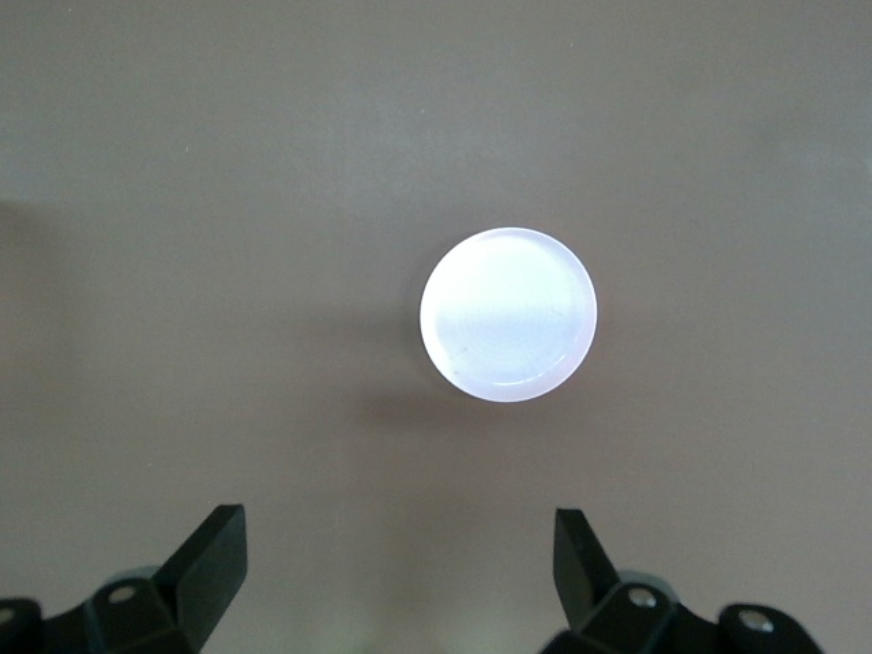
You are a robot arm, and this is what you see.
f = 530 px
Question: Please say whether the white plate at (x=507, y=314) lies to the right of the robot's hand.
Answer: yes

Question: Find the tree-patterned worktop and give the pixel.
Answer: not visible

